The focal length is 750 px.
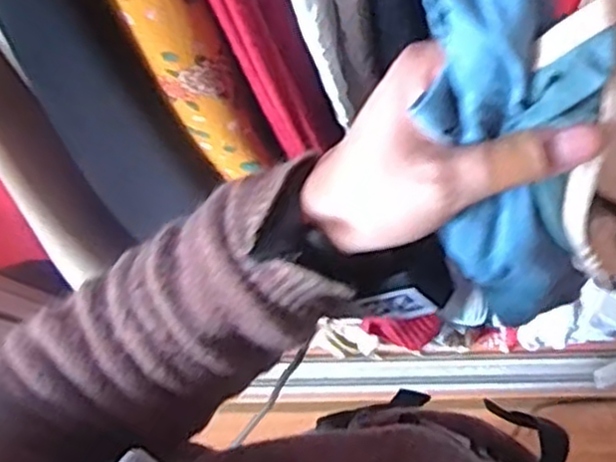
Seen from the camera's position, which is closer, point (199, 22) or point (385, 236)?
point (385, 236)

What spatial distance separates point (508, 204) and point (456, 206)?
0.030m

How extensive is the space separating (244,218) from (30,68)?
16.7 cm

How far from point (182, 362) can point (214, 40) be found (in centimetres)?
15.6

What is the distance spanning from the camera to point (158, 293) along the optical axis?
34.7 centimetres

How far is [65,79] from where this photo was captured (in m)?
0.416

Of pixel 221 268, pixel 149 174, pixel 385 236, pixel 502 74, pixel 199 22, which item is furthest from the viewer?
pixel 149 174

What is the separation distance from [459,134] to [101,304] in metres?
0.189

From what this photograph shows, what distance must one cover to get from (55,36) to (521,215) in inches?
9.89

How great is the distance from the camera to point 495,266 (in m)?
0.317

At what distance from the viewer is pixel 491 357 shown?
1.315 metres

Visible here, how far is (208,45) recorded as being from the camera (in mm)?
375

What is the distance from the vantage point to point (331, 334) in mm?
1323

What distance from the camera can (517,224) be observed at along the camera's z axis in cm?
29.8

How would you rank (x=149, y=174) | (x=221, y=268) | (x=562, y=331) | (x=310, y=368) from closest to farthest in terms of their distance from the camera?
(x=221, y=268)
(x=149, y=174)
(x=562, y=331)
(x=310, y=368)

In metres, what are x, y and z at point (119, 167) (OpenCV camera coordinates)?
(-0.111, -0.039, 0.462)

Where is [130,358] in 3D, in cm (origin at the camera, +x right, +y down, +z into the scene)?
(-7.9, 5.7, 35.5)

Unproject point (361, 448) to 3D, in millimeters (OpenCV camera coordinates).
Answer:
(29, 114, 400)

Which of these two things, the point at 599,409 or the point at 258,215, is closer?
the point at 258,215

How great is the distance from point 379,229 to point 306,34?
0.369 feet

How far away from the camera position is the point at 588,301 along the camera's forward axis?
3.744ft

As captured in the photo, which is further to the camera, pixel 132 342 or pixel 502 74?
pixel 132 342

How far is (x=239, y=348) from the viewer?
0.349 meters
